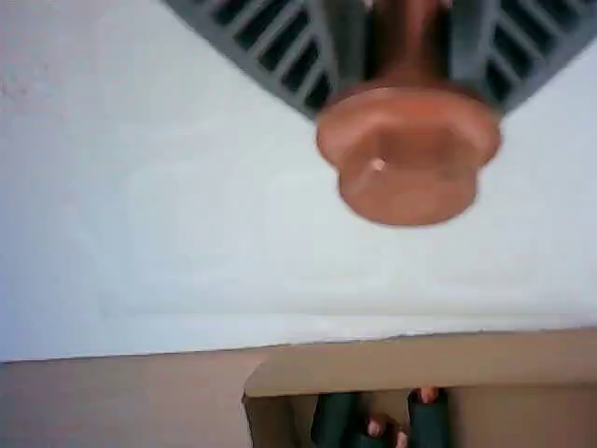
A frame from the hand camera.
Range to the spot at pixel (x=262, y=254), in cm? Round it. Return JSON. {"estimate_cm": 32}
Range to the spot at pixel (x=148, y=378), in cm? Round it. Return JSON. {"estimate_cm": 31}
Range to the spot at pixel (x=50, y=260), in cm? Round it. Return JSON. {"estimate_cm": 31}
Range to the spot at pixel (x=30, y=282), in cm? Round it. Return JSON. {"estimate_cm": 30}
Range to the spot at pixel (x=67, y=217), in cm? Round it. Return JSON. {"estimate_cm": 32}
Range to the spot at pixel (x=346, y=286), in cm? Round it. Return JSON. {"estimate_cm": 32}
